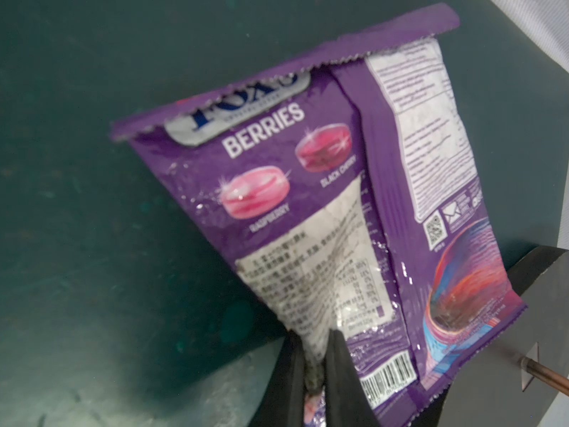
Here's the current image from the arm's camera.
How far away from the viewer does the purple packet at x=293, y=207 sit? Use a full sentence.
The purple packet at x=293, y=207 has a depth from the camera of 7.4 cm.
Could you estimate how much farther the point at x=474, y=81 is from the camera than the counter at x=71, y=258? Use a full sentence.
Taking the counter at x=71, y=258 as the reference, the point at x=474, y=81 is farther away by 5.9 cm.
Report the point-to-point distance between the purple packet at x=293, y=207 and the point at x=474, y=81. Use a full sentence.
Going straight from the purple packet at x=293, y=207 to the point at x=474, y=81 covers 15.0 cm.
